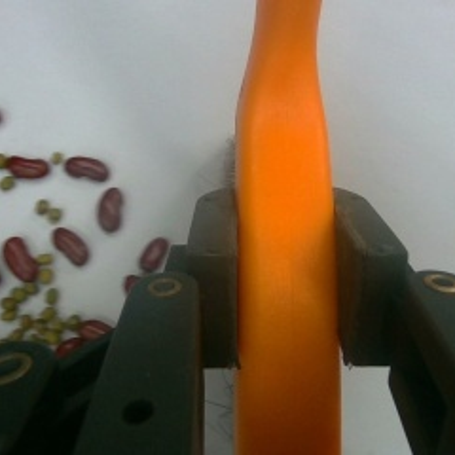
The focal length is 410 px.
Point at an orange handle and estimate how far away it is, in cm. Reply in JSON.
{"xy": [289, 374], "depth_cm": 8.1}
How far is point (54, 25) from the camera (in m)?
0.16
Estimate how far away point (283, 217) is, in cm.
8.4
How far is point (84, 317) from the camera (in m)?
0.14
